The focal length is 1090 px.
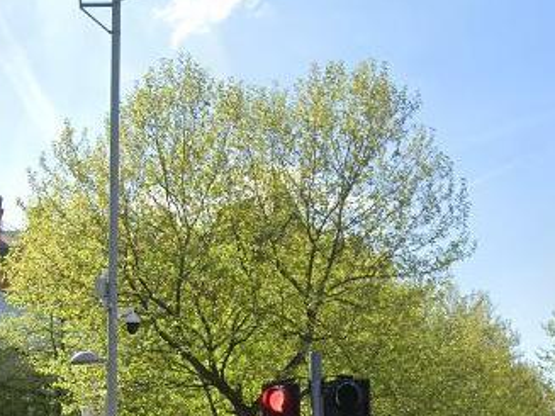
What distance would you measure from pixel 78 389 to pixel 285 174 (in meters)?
7.16

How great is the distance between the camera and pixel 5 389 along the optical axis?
39.4 metres

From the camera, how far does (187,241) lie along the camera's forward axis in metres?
25.2

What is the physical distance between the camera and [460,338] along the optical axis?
1887 inches

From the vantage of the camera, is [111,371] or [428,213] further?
[428,213]

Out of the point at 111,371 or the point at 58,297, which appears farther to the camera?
the point at 58,297

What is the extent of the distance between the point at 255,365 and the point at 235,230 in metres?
3.82

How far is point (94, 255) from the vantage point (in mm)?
24870

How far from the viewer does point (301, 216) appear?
26472 mm

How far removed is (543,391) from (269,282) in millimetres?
51176

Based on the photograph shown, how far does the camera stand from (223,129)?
26028 mm

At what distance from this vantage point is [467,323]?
5151 centimetres

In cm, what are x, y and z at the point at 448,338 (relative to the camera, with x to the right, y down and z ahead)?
(707, 547, 4615)

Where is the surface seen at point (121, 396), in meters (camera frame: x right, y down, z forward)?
(-3.88, 4.68, 26.63)

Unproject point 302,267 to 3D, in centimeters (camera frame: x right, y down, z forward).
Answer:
(60, 148, 2718)

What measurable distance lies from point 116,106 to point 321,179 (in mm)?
7831

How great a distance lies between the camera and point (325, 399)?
9.65 metres

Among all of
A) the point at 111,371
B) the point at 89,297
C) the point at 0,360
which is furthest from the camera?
the point at 0,360

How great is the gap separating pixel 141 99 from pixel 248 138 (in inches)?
106

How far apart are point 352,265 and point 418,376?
9.18m

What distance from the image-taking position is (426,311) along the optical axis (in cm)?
4379

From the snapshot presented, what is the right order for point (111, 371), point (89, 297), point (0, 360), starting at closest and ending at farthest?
point (111, 371), point (89, 297), point (0, 360)

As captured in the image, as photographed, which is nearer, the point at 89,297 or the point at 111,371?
the point at 111,371
